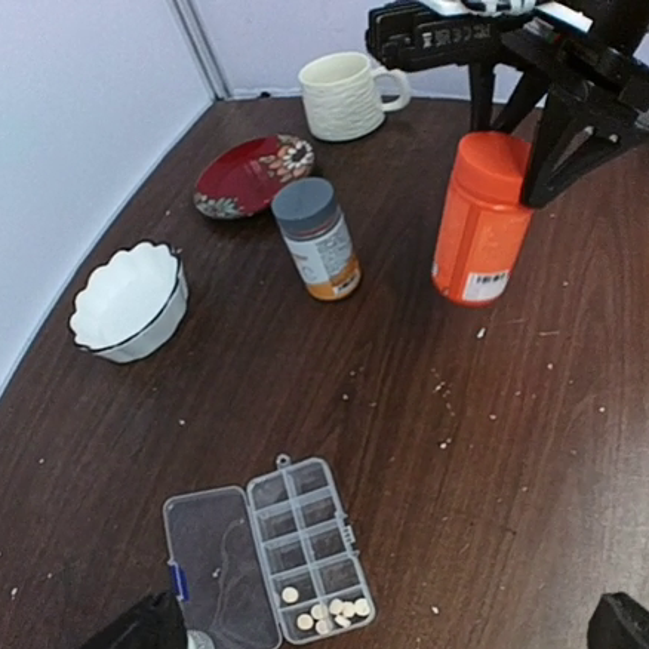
A bar sliding in from the left side of the image would reach which one last, the orange bottle @ <483, 228> or the cream mug?
=> the orange bottle
Plotting raw top-origin pixel (x, y) centers on a standard y-up chart, which point sits nearer the chart's bottom, the cream mug or the orange bottle @ <483, 228>?
=> the cream mug
If a robot asked for the rightmost of the orange bottle @ <483, 228> and the cream mug picked the orange bottle @ <483, 228>, did it make a mistake?
=> no
Treating the picture as a map oriented with south at the top, which is further south: the orange bottle @ <483, 228> or the cream mug?
=> the cream mug
With fake shallow focus locked on the nearest part of the scene, which of the orange bottle @ <483, 228> or the cream mug would look softer?
=> the cream mug
Switching sharp focus from the cream mug to the orange bottle @ <483, 228>, should the focus distance move farther or nearer?
=> nearer
